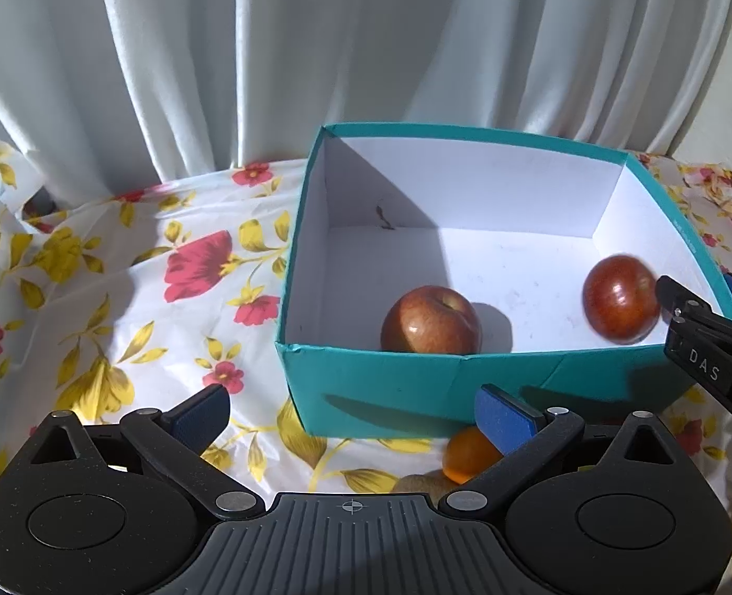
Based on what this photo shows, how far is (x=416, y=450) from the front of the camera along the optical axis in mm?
234

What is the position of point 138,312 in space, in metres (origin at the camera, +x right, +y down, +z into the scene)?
(-0.197, 0.014, 0.300)

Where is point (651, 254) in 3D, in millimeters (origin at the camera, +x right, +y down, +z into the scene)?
(248, -36, 273)

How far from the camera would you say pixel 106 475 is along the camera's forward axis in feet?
0.19

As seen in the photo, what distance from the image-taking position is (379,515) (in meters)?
0.06

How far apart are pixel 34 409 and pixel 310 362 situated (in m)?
0.27

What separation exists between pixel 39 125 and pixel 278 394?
37.9cm

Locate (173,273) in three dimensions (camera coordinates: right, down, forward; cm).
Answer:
(-17.6, -2.2, 32.9)

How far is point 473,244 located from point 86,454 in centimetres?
34.2

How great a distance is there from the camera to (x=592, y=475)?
0.207 ft

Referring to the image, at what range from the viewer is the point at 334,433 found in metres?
0.23

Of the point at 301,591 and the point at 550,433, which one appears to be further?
the point at 550,433

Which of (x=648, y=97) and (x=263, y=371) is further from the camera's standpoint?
(x=648, y=97)

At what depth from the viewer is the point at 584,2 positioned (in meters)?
0.30

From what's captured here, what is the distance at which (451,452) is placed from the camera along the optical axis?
0.21 meters

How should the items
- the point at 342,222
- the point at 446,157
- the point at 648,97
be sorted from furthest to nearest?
the point at 648,97
the point at 342,222
the point at 446,157

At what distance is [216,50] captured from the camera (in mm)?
307

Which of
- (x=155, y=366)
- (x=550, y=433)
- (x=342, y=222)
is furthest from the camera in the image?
(x=342, y=222)

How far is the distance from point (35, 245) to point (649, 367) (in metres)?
0.52

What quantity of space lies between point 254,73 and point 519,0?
301 millimetres

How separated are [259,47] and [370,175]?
0.16m

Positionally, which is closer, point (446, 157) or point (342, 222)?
point (446, 157)

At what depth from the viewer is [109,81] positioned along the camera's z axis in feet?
0.99
